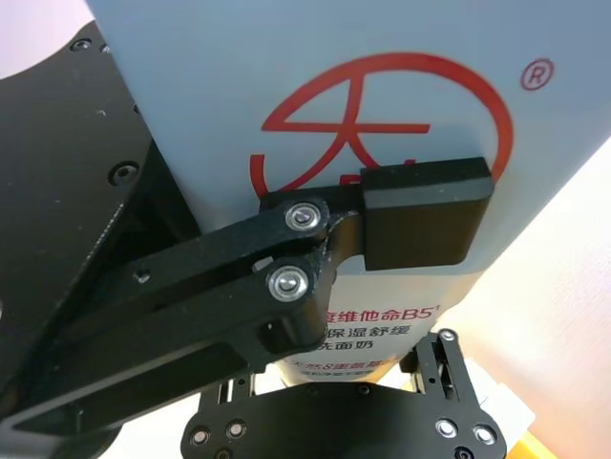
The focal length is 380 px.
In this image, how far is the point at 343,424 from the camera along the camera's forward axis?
0.095 meters

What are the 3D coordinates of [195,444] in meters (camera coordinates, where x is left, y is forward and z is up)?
(0.028, 0.092, -0.053)

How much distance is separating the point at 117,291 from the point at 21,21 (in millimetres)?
624

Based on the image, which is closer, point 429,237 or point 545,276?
point 429,237

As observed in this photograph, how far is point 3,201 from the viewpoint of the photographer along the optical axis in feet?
0.205

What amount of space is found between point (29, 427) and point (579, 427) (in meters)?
0.410

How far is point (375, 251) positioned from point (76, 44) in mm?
90

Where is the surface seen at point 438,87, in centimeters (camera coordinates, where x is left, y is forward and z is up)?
(-1.5, 4.4, 1.7)

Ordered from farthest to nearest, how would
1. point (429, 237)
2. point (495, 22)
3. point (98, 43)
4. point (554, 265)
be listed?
point (554, 265), point (98, 43), point (429, 237), point (495, 22)

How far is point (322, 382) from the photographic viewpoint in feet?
0.353

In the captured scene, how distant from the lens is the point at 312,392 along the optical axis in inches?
4.11

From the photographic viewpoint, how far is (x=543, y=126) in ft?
0.158

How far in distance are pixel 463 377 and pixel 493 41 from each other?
0.104m

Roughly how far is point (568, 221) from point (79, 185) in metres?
0.342

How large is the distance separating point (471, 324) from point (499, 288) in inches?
2.10

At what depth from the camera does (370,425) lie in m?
0.095

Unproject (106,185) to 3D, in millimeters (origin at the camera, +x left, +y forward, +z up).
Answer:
(34, 62, 7)

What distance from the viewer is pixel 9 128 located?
74 mm

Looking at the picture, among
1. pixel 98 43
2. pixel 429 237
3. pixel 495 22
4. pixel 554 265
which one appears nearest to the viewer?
pixel 495 22

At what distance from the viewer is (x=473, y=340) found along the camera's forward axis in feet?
1.258

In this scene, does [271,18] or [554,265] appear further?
[554,265]

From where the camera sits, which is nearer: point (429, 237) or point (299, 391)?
point (429, 237)

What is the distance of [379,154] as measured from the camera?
50 mm
